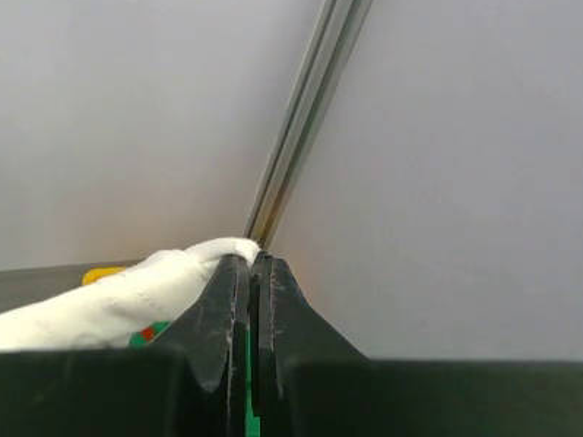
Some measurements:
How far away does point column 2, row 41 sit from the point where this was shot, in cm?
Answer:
Roughly 48.4 centimeters
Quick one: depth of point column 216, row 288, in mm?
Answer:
Roughly 115 millimeters
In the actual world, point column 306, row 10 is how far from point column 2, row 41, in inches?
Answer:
Roughly 11.1 inches
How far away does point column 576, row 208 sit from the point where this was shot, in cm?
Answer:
Roughly 35.1 centimeters
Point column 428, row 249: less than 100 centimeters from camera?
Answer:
Yes
